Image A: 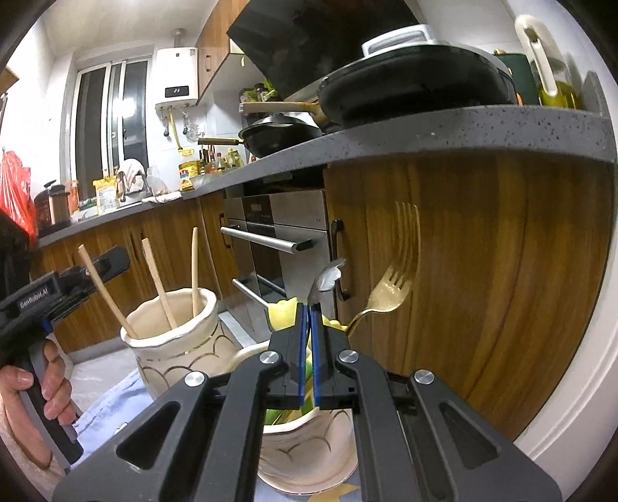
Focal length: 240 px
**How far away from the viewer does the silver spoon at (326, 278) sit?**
Maybe 126mm.

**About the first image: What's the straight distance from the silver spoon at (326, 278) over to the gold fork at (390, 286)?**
It comes to 34mm.

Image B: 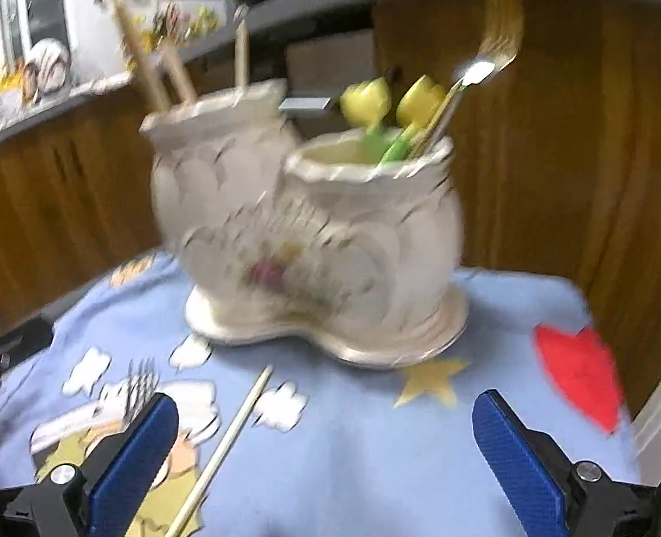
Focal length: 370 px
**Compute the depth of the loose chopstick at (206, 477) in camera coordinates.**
Somewhere near 153mm.

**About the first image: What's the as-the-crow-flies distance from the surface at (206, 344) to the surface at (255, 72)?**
~1589mm

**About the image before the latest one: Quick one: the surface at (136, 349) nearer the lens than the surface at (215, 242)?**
yes

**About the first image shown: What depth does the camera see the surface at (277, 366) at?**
It's 76mm away.

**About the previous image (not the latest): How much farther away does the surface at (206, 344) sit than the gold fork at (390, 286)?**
That's about 20mm.

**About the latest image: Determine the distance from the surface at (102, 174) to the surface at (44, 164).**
That's roughly 234mm.

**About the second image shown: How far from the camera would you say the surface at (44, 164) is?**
I'd say 941mm.

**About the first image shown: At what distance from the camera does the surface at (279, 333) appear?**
Estimated at 99mm.

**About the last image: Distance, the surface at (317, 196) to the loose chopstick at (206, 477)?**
Estimated: 144mm.

